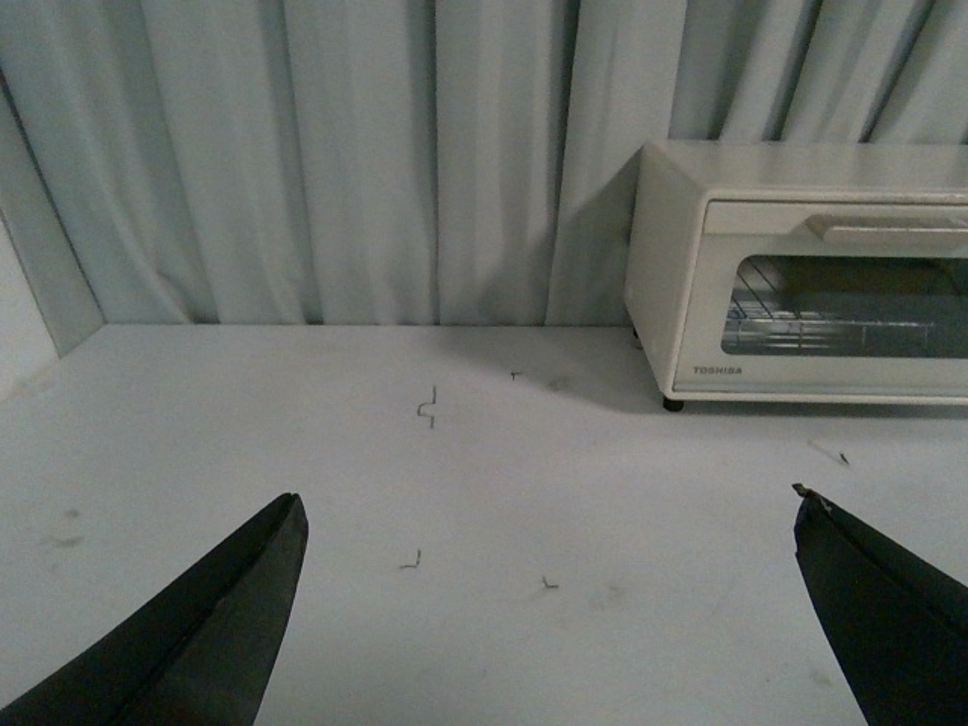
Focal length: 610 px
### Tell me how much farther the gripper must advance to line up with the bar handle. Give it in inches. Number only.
13.2

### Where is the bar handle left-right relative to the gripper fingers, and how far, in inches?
9.5 right

